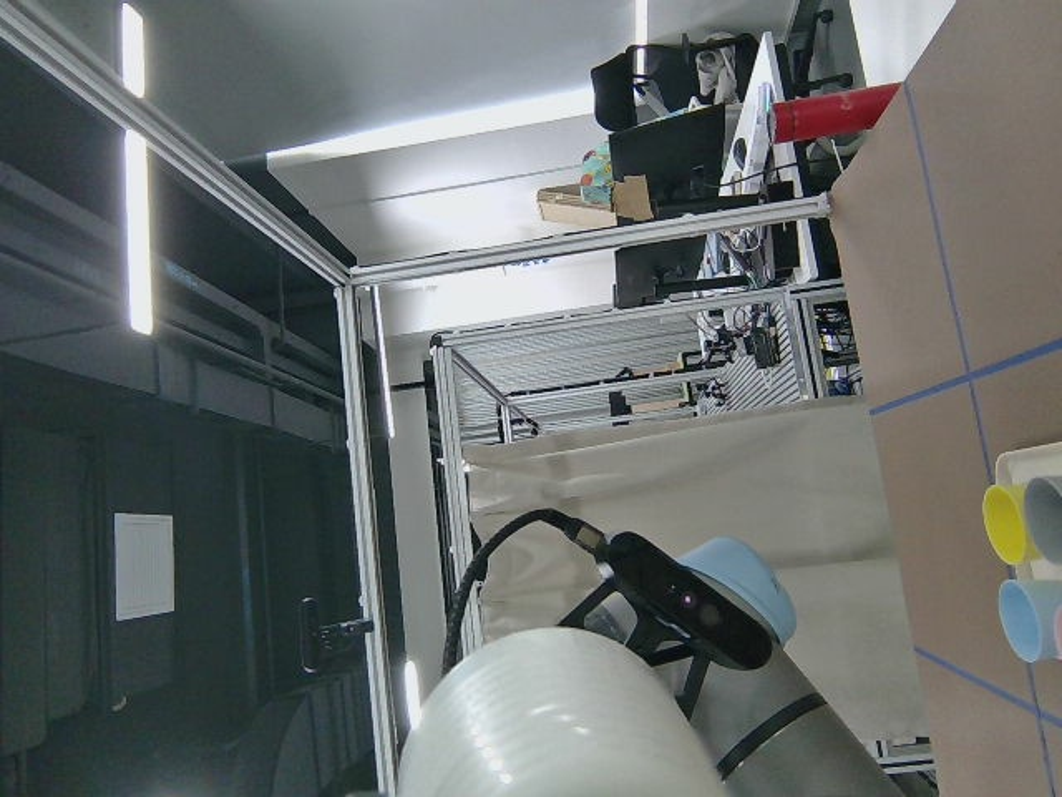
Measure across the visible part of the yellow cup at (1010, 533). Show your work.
True size ≈ 7.4 cm
Endpoints: (1000, 485), (1017, 563)
Apparent size = sqrt((1017 - 1000)^2 + (563 - 485)^2) = 80 px
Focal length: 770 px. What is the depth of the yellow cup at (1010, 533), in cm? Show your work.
Distance from the camera = focal length * true size / apparent size = 770 * 7.4 / 80 = 71.2 cm
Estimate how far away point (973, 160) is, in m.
0.860
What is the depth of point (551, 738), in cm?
19.4
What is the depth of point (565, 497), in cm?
195.5
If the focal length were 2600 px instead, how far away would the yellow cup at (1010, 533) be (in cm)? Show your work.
Distance from the camera = focal length * true size / apparent size = 2600 * 7.4 / 80 = 240.5 cm
